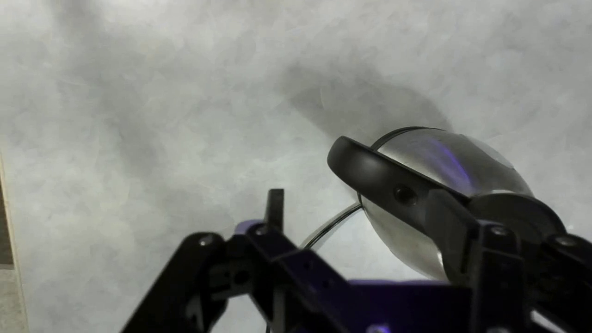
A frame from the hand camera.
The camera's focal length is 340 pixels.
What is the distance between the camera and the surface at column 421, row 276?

I'd say 52.5 centimetres.

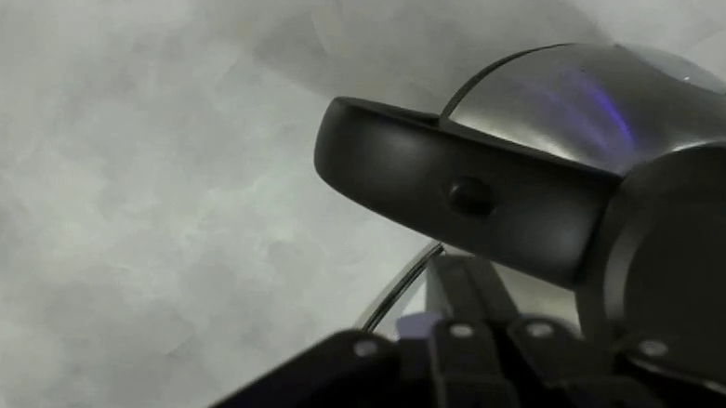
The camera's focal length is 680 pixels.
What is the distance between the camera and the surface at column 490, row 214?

I'd say 23.4 centimetres.

